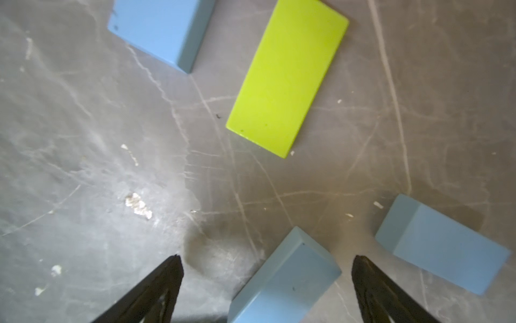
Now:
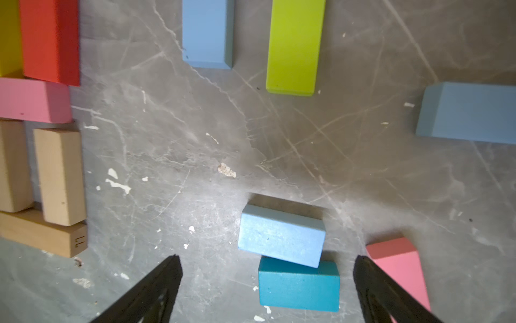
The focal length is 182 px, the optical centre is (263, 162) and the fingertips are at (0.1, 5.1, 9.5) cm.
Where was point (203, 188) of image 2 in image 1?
[93, 218]
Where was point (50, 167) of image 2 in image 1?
out of view
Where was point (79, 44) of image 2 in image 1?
out of view
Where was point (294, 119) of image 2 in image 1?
[252, 174]
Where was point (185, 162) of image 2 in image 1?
[75, 173]
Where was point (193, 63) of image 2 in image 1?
[128, 41]
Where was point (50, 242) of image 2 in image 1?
out of view
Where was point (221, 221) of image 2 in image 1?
[110, 270]
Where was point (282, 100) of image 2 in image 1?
[245, 145]
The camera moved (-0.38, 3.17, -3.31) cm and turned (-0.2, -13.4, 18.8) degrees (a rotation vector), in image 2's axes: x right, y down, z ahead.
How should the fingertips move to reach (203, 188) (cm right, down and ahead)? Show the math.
Same point in image 1: (93, 218)
Lens distortion: small
Without the rotation = (93, 218) rotated by (0.2, 13.4, -18.8) degrees = (180, 247)
Parallax in y = 247 - 188 = 59 px
Pixels from centre = 247 - 162 = 85 px
Depth = (focal length × move down - pixels from centre × move ahead) / parallax = (182 × 3.17 - 85 × (-3.31)) / 59 = (576.94 - (-281.35)) / 59 = 858.29 / 59 = 14.5 cm
Right of the camera ≈ -4.8 cm
Down from the camera ≈ 1.9 cm
From the fingertips = (right, down, depth) - fingertips = (-4.8, 1.9, 14.5) - (0.1, 5.1, 9.5) = (-4.9, -3.2, 5.0) cm
Would closing now pinch that exact spot? no
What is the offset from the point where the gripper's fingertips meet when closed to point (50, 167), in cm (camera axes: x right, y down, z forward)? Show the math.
Same point in image 1: out of view, so can't triangulate
Estimated depth ≈ 14.5 cm
Right of the camera = (x - centre x) × depth / focal length = (50 - 263) × 14.5 / 182 = -17.0 cm
Down from the camera = (y - centre y) × depth / focal length = (167 - 162) × 14.5 / 182 = 0.4 cm
From the fingertips = (right, down, depth) - fingertips = (-17.0, 0.4, 14.5) - (0.1, 5.1, 9.5) = (-17.1, -4.7, 5.0) cm
Would closing now pinch that exact spot? no
